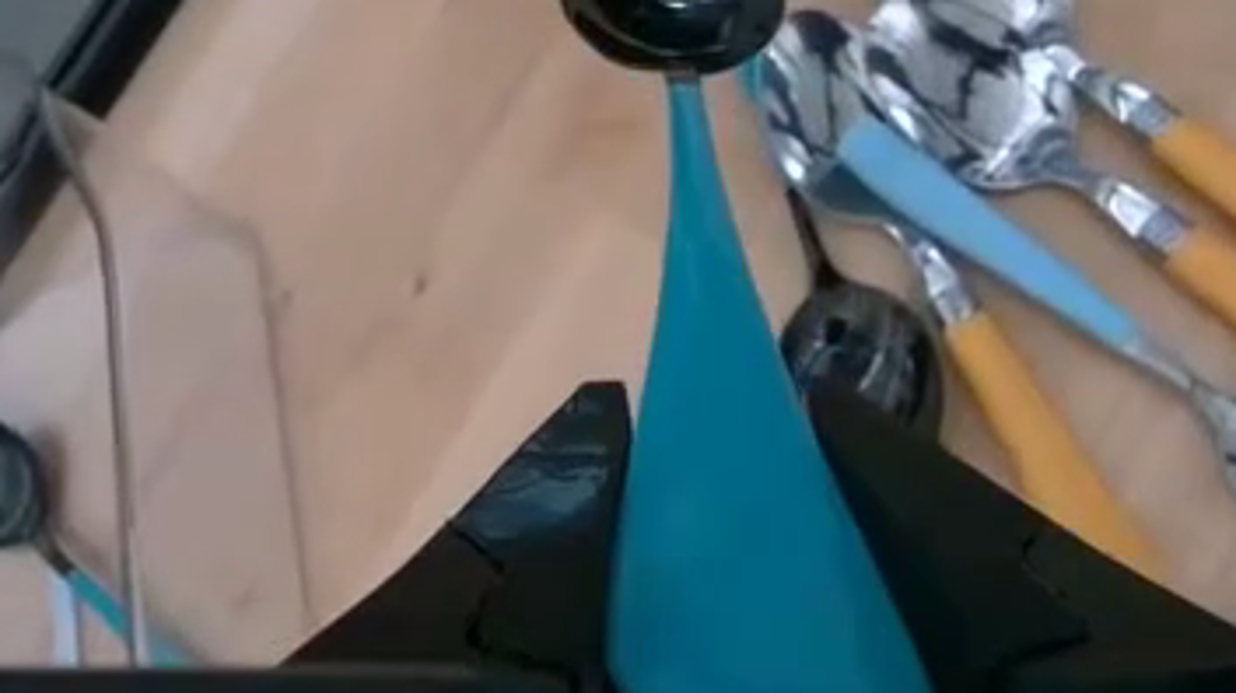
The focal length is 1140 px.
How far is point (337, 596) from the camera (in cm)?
33.9
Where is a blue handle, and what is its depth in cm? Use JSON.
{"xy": [880, 159], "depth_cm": 30.3}
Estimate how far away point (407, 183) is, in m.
0.378
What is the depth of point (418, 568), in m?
0.069
